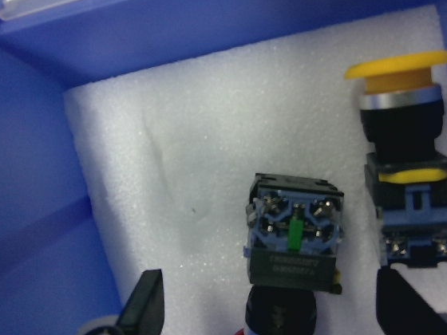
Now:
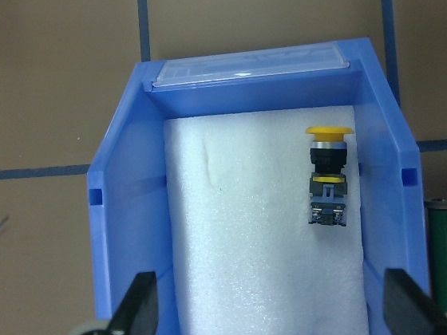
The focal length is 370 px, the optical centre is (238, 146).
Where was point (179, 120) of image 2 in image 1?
[89, 88]
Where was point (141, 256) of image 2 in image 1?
out of view
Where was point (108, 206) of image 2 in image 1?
out of view
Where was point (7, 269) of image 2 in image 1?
out of view
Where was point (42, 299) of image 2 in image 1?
out of view
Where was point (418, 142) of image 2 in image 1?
out of view
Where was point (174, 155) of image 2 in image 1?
[94, 156]
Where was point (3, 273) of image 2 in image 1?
out of view
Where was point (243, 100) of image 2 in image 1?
[208, 24]
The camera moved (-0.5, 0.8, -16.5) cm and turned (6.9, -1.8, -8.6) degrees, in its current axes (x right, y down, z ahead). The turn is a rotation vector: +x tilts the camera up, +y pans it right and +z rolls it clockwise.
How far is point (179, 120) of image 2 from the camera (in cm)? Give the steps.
In image 1: (89, 88)
Lens distortion: small
Without the rotation = (89, 88) rotated by (-6.9, 1.8, 8.6) degrees = (111, 113)
Shift in x = 111 - 179 = -68 px
Pixels from centre = 111 - 238 = -127 px
Depth = (focal length * move right - pixels from centre * move ahead) / shift = (370 * (-0.5) - (-127) * (-16.5)) / (-68) = (-185 - 2095.5) / (-68) = -2280.5 / (-68) = 33.5 cm
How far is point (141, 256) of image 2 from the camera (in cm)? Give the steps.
In image 1: out of view, so can't triangulate
Depth ~ 27.9 cm
